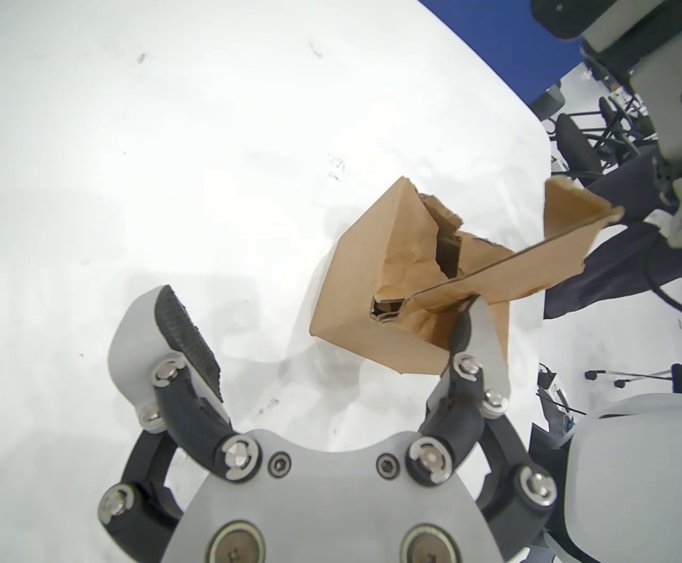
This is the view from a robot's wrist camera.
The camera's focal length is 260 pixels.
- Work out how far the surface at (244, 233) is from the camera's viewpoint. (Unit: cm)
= 17.2
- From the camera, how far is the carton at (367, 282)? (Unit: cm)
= 11.8
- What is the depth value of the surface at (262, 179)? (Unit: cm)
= 18.8
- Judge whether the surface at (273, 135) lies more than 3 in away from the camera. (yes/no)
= Yes.
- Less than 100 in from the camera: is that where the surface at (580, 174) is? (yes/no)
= Yes.
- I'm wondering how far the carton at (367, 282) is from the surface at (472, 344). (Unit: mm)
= 49
